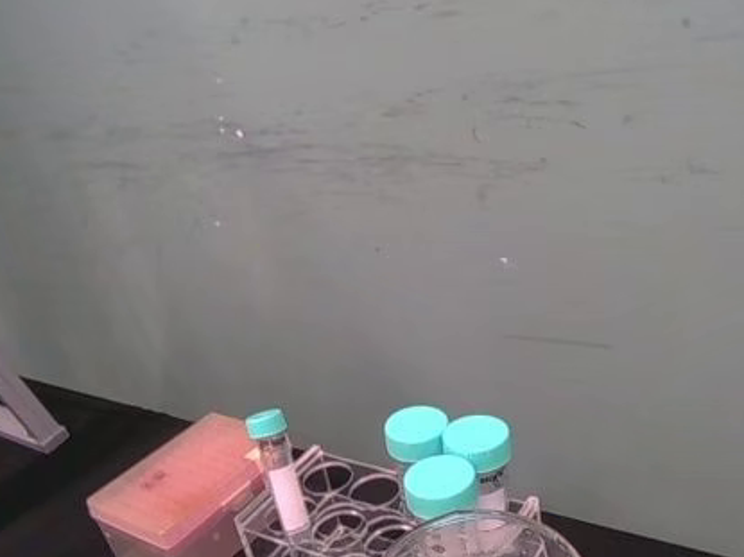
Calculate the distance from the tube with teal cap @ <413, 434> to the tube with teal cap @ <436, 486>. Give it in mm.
44
